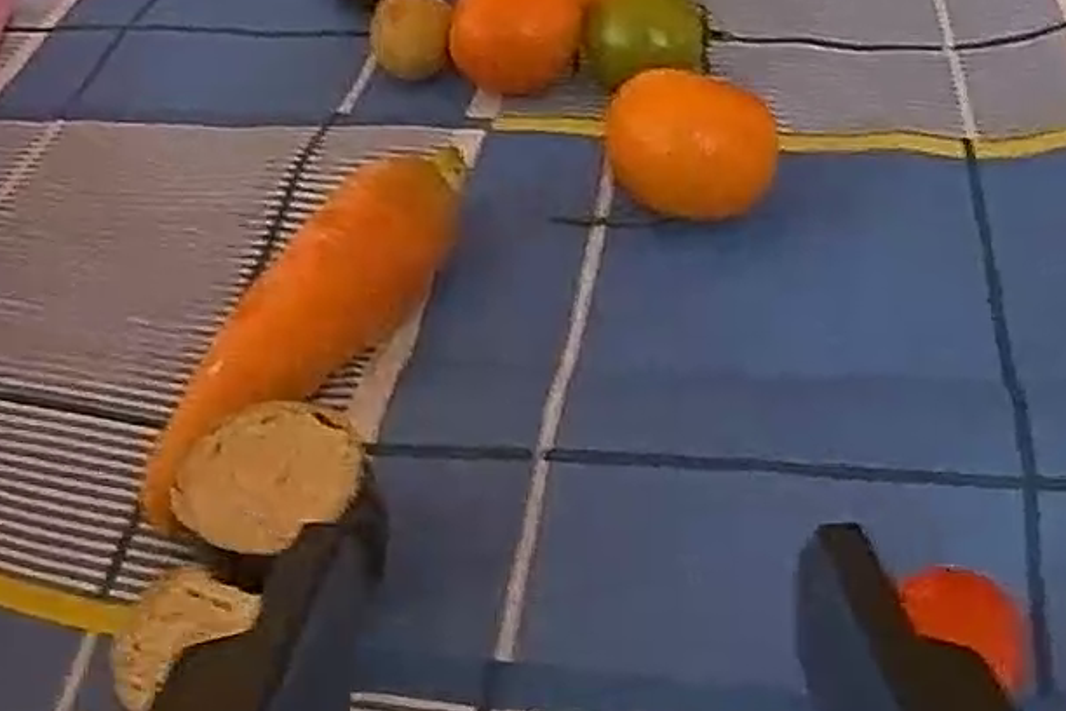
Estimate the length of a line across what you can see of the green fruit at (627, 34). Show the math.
Actual size: about 3.3 cm
Opposite edges: (582, 45), (706, 17)
Size in pixels = sqrt((706 - 582)^2 + (45 - 17)^2) = 127 px
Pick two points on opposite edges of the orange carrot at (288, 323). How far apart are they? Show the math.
Actual size: about 2.5 cm
Opposite edges: (249, 286), (337, 370)
Size in pixels = sqrt((337 - 249)^2 + (370 - 286)^2) = 122 px
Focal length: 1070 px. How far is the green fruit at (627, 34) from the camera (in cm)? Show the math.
Distance from the camera = focal length * actual size / size in pixels = 1070 * 3.3 / 127 = 27.8 cm
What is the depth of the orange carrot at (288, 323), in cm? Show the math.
Distance from the camera = focal length * actual size / size in pixels = 1070 * 2.5 / 122 = 21.9 cm
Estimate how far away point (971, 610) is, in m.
0.151
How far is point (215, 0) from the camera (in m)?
0.342
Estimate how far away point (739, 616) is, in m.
0.172
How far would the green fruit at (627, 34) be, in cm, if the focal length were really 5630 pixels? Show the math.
Distance from the camera = focal length * actual size / size in pixels = 5630 * 3.3 / 127 = 146.3 cm
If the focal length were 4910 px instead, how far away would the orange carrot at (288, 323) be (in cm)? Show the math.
Distance from the camera = focal length * actual size / size in pixels = 4910 * 2.5 / 122 = 100.6 cm
